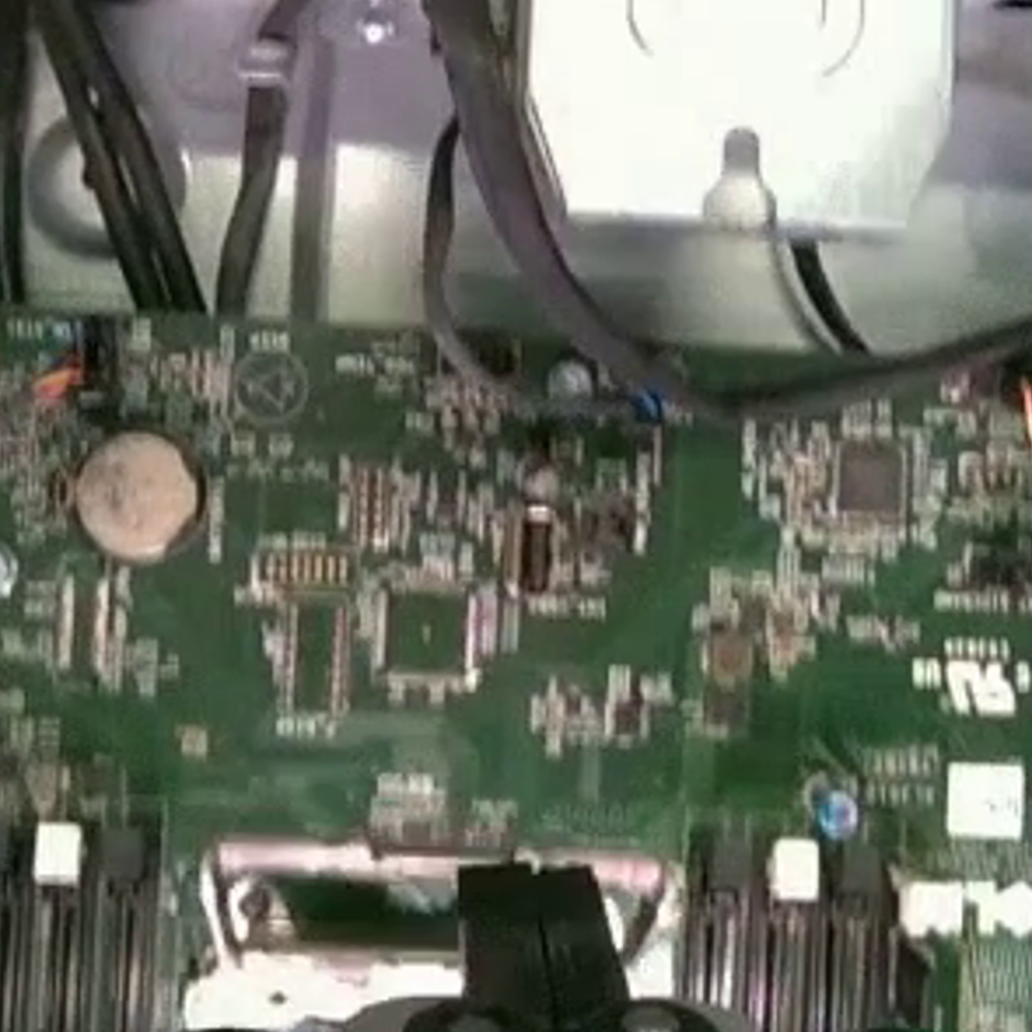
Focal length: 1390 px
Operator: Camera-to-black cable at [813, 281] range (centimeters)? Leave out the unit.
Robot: 24.0
